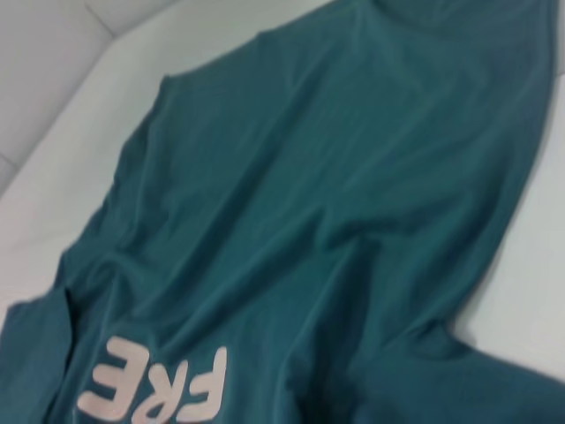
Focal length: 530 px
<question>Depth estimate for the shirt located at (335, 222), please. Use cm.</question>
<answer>Depth: 35.4 cm.</answer>
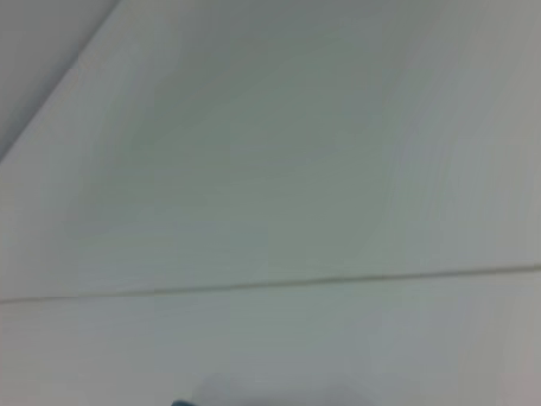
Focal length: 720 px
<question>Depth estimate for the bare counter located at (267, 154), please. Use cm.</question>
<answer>Depth: 57.6 cm.</answer>
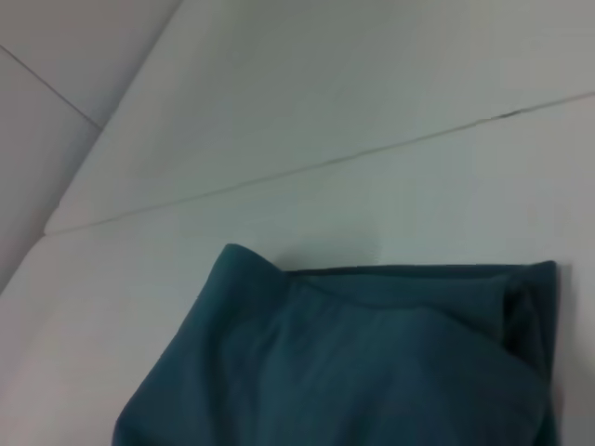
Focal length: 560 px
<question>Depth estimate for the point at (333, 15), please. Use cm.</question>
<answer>Depth: 62.4 cm.</answer>
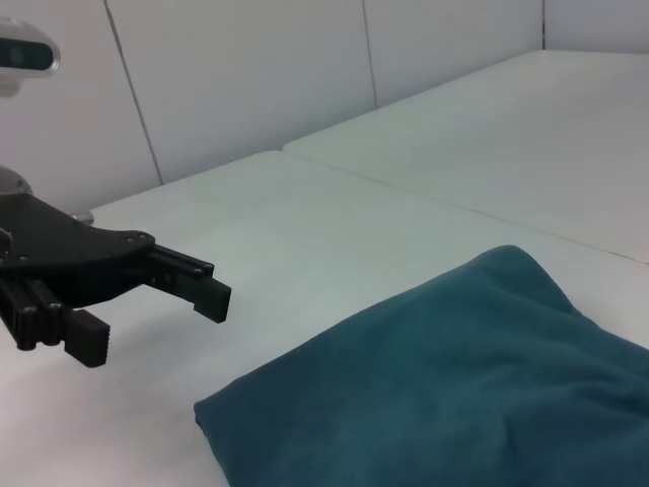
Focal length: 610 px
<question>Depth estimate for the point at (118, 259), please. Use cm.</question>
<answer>Depth: 37.1 cm.</answer>
